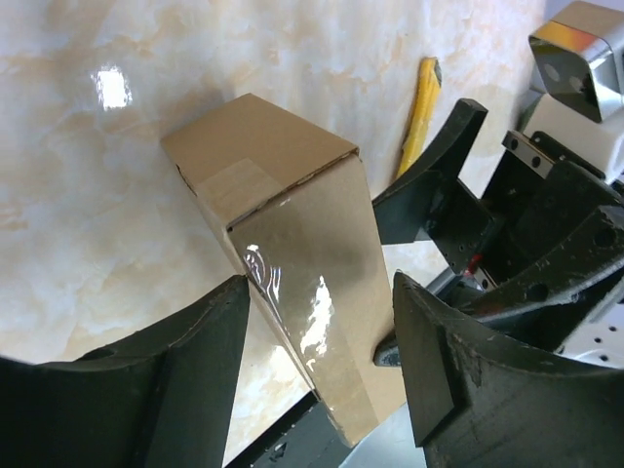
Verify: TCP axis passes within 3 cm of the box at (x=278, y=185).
No.
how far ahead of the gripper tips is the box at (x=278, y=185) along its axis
Around 0.010 m forward.
